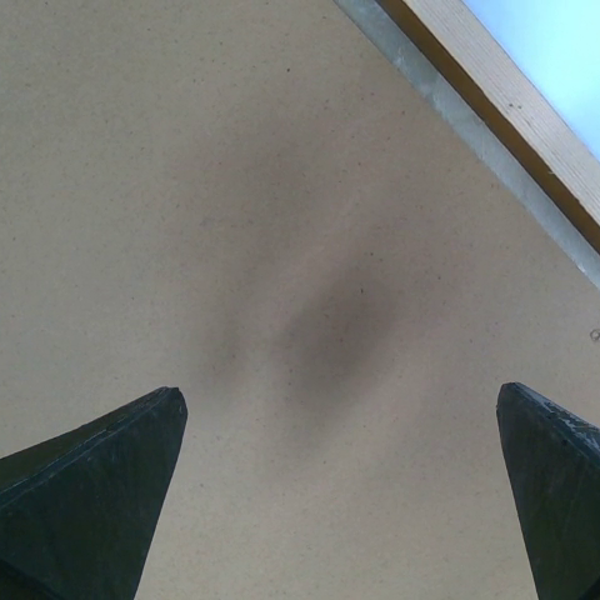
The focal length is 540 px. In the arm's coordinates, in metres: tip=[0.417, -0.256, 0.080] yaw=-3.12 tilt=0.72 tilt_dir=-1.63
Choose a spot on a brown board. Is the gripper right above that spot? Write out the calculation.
Brown board: pixel (164, 199)
Where the gripper would land: (337, 352)
Offset right in the image ≈ -0.063 m
Offset up in the image ≈ 0.057 m
Image right, in the arm's axes = (cos(yaw), sin(yaw)) = (cos(-3.12), sin(-3.12)) = (-1.000, -0.022)
Image up, in the arm's axes = (-sin(yaw), cos(yaw)) = (0.022, -1.000)
Move = offset right * image right + offset up * image up = -0.063 * (-1.000, -0.022) + 0.057 * (0.022, -1.000) = (0.064, -0.056) m
Target = tip + move = (0.417, -0.256) + (0.064, -0.056) = (0.481, -0.312) m
Length of the move = sqrt(0.064^2 + (-0.056)^2) = 0.085 m
Lined up (within 0.02 m)? 0.085 >= 0.02, so no
